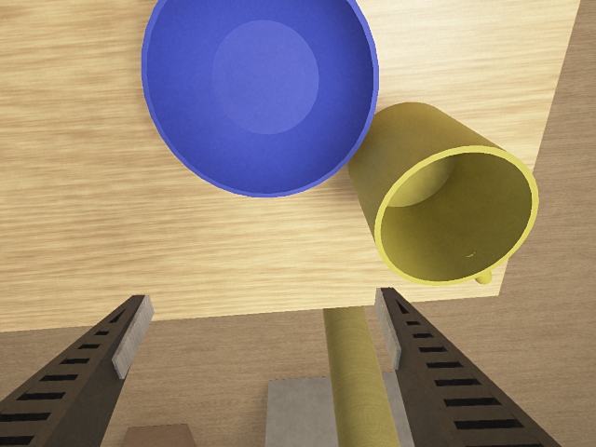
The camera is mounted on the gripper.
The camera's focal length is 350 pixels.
the bowl seen at x=261, y=89 z distance from camera ... 23 centimeters
camera depth of the mug seen at x=441, y=199 ... 25 centimeters
distance from camera to the spot at x=545, y=132 ... 109 centimeters
the spot at x=522, y=313 z-depth ... 147 centimeters
farthest of the spot at x=372, y=84 and the spot at x=240, y=237 ... the spot at x=240, y=237
closer to viewer the spot at x=344, y=297 vs the spot at x=593, y=101 ... the spot at x=344, y=297
the bowl seen at x=261, y=89 ↔ the mug seen at x=441, y=199 distance ... 15 centimeters
the spot at x=331, y=96 depth ... 22 centimeters
